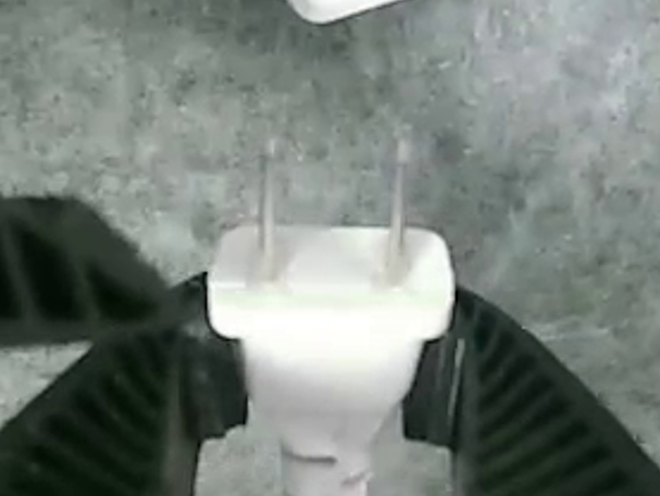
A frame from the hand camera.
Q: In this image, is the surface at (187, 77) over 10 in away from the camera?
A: No
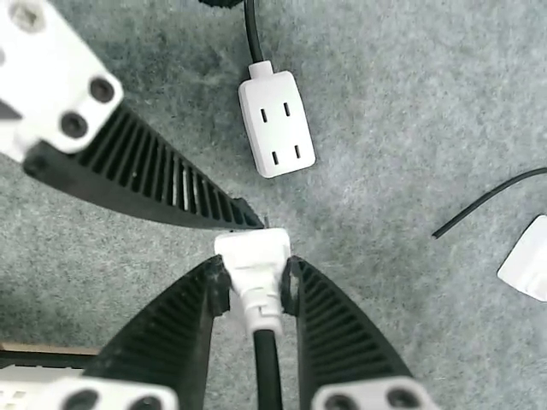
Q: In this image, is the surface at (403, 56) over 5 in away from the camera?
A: Yes
